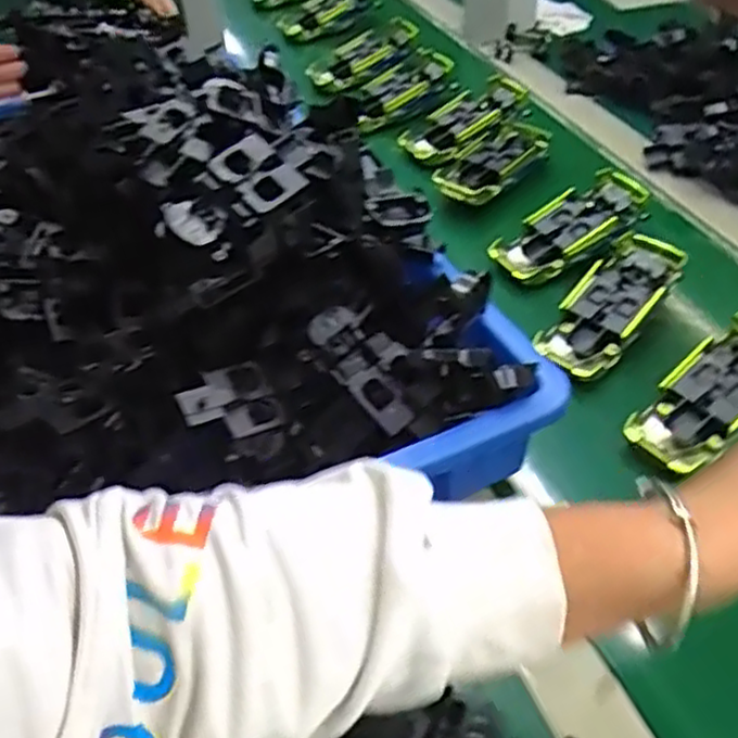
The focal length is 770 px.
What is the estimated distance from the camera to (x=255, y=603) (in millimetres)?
250

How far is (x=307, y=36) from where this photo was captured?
0.99m

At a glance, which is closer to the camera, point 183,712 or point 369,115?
point 183,712

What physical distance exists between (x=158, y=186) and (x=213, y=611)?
0.28 m

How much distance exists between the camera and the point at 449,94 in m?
0.83

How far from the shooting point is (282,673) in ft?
0.83

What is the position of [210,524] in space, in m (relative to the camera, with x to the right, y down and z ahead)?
(-0.055, 0.054, 0.266)

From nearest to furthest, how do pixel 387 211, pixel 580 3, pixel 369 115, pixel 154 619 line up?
pixel 154 619
pixel 387 211
pixel 369 115
pixel 580 3

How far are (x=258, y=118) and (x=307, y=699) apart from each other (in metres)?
0.33

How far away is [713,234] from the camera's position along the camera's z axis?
67.1 cm

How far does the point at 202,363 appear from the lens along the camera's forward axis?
1.444 ft

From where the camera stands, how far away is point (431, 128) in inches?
30.27

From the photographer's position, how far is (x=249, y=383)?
438mm

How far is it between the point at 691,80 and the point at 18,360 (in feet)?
2.23

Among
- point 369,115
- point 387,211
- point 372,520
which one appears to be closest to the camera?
point 372,520

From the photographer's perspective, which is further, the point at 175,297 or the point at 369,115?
the point at 369,115

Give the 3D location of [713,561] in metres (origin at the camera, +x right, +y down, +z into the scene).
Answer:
(0.126, 0.070, 0.281)

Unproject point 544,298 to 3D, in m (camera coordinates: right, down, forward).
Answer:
(0.142, -0.057, 0.623)

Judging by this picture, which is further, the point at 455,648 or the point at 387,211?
the point at 387,211

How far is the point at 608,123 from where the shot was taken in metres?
0.85

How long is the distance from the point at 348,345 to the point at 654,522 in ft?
0.65

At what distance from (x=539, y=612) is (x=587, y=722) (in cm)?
12.2
